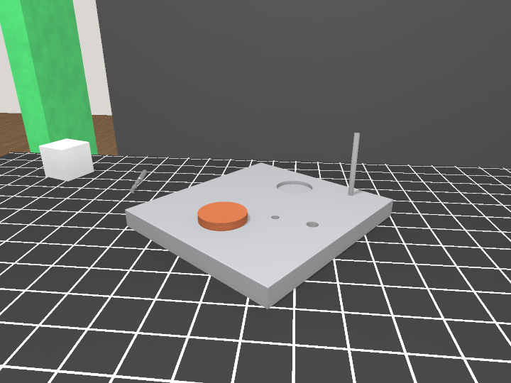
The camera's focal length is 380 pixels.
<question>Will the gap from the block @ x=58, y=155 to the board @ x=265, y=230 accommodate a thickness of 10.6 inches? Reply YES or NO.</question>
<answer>NO</answer>
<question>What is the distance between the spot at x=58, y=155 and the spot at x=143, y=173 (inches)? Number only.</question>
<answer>3.6</answer>
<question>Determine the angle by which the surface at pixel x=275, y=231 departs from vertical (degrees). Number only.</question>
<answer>90</answer>
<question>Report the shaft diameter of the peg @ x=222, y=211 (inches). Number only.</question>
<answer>1.6</answer>
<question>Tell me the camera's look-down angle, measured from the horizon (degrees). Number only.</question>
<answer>22</answer>
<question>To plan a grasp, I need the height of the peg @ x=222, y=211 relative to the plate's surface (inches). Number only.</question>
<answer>0.3</answer>
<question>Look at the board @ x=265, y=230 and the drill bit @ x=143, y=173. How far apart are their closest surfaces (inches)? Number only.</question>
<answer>2.3</answer>
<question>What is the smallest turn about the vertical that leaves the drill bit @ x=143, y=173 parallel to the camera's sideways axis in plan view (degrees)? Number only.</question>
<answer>87</answer>
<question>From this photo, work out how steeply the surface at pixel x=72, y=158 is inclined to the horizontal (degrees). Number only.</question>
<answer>90</answer>
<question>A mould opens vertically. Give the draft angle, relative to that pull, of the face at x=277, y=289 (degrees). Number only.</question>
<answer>0</answer>
